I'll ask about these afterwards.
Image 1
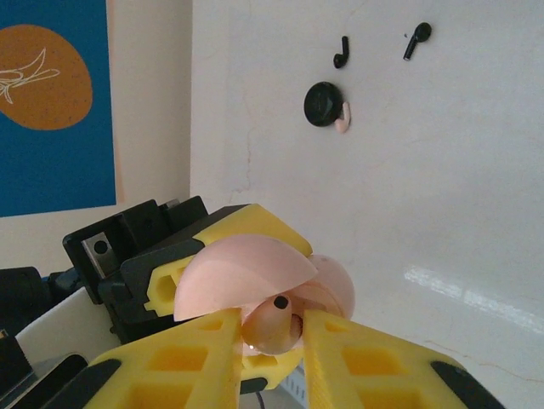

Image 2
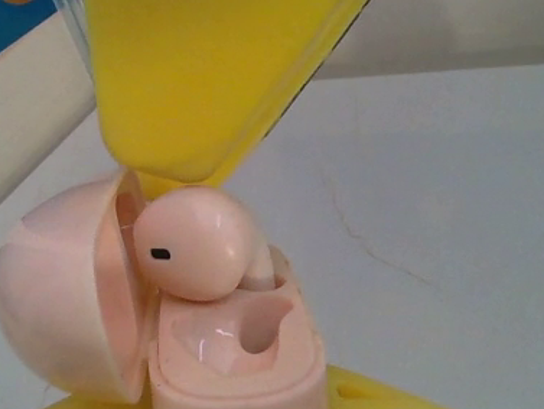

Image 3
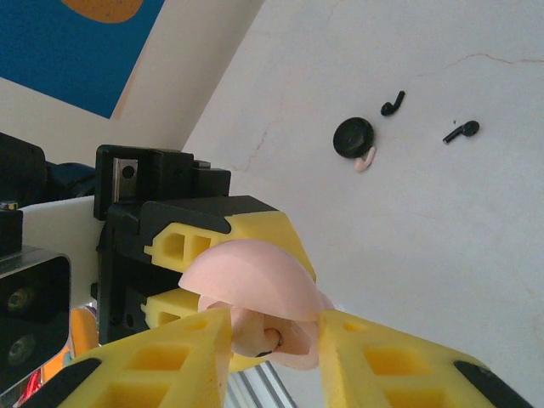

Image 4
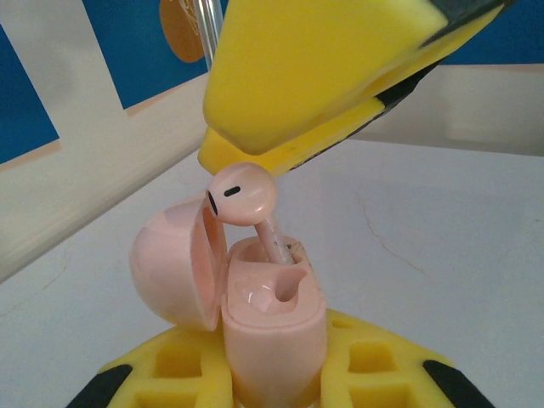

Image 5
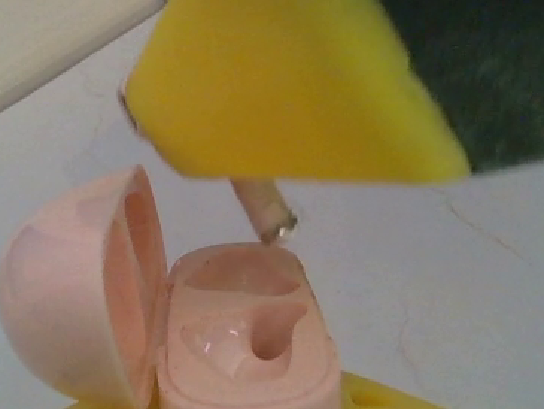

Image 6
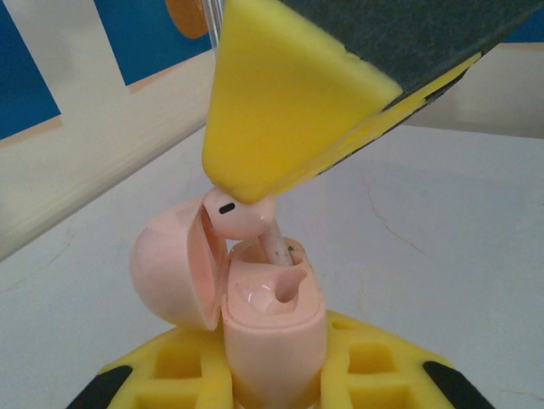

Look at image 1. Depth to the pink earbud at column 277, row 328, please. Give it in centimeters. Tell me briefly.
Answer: Looks like 8.4 cm.
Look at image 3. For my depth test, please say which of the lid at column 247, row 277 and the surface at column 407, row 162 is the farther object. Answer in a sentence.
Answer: The more distant is the surface at column 407, row 162.
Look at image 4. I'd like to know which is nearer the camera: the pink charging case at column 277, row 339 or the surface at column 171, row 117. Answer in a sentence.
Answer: The pink charging case at column 277, row 339 is in front.
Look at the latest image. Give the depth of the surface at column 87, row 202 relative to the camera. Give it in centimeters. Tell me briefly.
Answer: Roughly 56.1 cm from the viewpoint.
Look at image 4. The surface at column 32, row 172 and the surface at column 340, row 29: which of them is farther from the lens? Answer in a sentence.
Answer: The surface at column 32, row 172, it's more distant.
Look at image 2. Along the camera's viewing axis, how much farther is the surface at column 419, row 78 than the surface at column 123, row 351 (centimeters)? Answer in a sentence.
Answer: That's about 56.9 cm.
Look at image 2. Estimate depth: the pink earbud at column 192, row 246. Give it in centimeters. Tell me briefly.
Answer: Approximately 7.0 cm.
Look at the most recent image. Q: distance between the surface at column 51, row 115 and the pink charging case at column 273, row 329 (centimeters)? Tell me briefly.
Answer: roughly 56.1 cm
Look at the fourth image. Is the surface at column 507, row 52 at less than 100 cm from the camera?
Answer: yes
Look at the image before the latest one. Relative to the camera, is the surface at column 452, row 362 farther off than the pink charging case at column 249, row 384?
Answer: yes
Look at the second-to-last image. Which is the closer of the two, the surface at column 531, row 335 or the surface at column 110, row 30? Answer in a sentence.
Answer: The surface at column 531, row 335 is the nearer one.
